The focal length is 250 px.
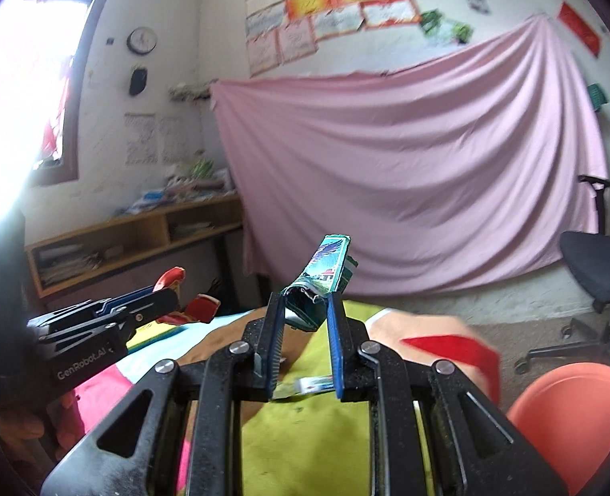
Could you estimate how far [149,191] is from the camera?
3.320 feet

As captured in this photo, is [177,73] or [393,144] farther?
[177,73]

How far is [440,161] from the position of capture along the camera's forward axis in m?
0.820

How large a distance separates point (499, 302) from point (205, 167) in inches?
63.45

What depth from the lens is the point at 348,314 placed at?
1.108 ft

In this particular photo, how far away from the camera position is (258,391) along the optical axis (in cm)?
6.8

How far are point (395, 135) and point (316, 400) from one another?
958mm

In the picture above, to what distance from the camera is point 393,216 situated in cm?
95.8

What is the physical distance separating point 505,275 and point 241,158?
1332 mm

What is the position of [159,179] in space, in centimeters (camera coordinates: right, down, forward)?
(-77.6, -35.7, 111.3)

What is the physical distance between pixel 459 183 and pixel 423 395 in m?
0.978

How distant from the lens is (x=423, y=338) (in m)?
0.260

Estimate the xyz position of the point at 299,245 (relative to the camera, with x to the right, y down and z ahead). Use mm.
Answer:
(-24, -9, 1129)

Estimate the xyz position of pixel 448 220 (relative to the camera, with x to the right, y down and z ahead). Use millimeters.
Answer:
(577, -105, 867)

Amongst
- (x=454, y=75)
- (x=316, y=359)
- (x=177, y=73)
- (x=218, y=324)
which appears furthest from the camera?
(x=177, y=73)

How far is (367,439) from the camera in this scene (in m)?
0.150

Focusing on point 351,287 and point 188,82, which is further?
point 188,82

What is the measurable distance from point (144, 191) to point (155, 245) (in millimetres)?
407

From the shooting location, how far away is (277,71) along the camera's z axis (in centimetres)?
103.7

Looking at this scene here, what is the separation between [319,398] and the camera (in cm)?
21.1

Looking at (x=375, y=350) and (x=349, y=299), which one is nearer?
(x=375, y=350)

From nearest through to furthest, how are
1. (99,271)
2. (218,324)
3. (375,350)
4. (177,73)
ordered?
(375,350) < (218,324) < (99,271) < (177,73)

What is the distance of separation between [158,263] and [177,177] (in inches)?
18.22
